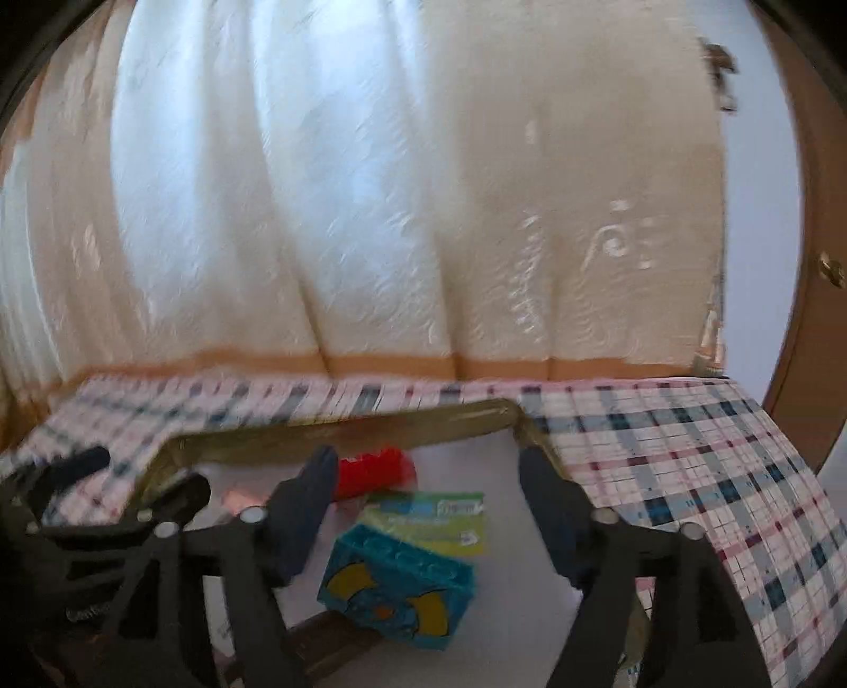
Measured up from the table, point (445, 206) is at 0.181 meters.
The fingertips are 0.096 meters off the table.
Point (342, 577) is 0.056 meters above the table.
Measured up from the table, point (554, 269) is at 0.124 meters.
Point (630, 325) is 0.068 meters above the table.
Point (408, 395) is 0.000 meters above the table.
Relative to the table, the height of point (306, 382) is 0.000 meters.
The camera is 0.193 meters above the table.
